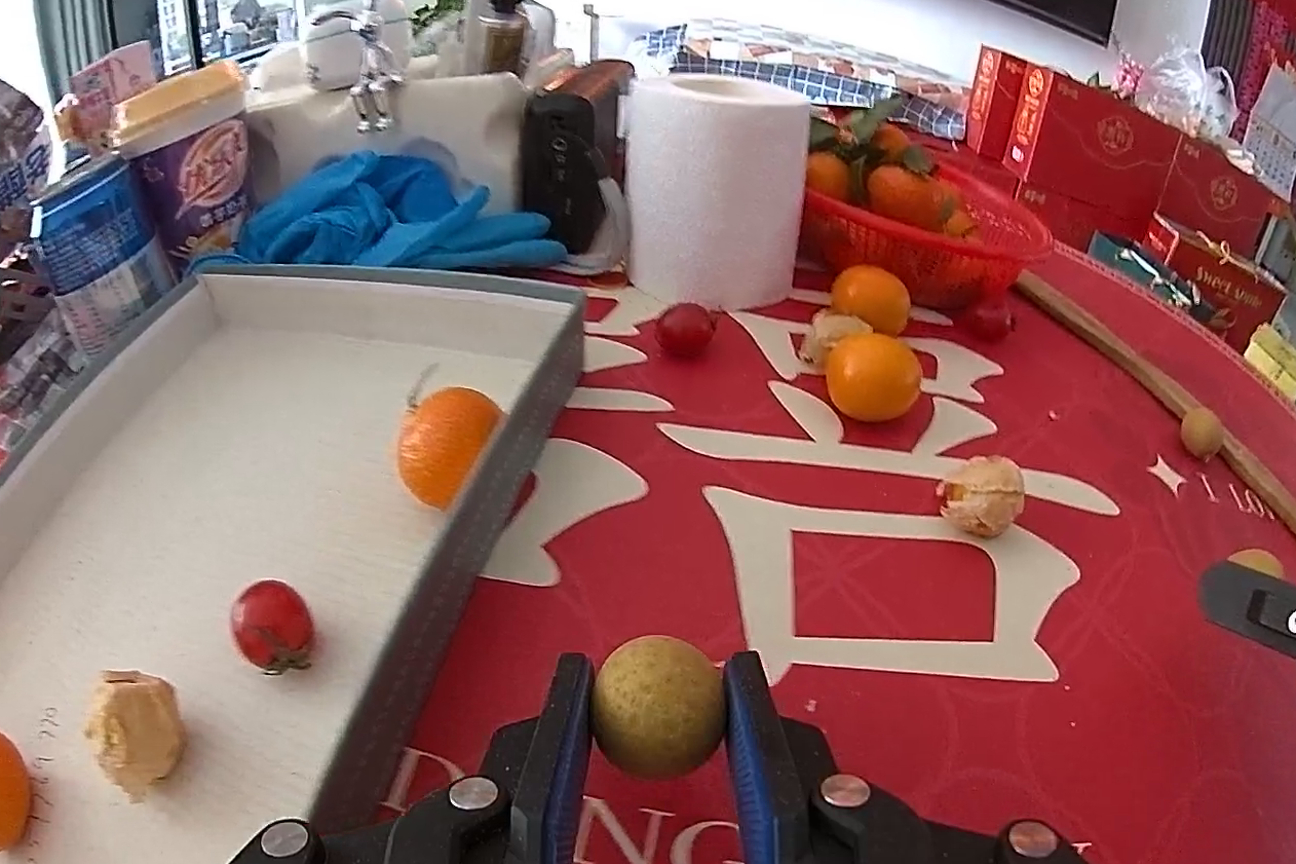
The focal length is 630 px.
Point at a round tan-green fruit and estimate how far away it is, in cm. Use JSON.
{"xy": [659, 705], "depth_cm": 10.5}
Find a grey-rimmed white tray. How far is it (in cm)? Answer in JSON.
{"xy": [507, 480], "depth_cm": 18.0}
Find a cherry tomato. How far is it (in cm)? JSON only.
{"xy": [270, 626], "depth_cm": 13.5}
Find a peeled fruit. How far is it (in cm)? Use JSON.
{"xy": [136, 733], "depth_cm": 10.6}
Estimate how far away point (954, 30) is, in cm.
125.9
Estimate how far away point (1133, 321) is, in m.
0.338
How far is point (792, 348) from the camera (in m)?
0.262
